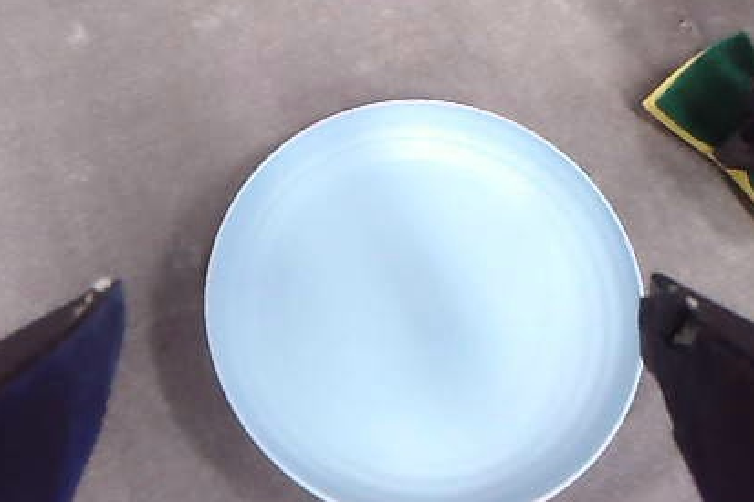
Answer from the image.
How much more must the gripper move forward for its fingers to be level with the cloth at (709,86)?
11.8 inches
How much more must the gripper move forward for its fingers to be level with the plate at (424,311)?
8.9 inches
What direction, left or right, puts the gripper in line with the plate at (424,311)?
Right
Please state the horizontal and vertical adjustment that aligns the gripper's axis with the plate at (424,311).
Right 0.7 inches, down 5.6 inches
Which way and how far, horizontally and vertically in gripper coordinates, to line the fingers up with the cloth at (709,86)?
Right 6.6 inches, down 2.1 inches
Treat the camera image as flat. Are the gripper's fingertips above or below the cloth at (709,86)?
Below
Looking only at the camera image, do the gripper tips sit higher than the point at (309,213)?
No
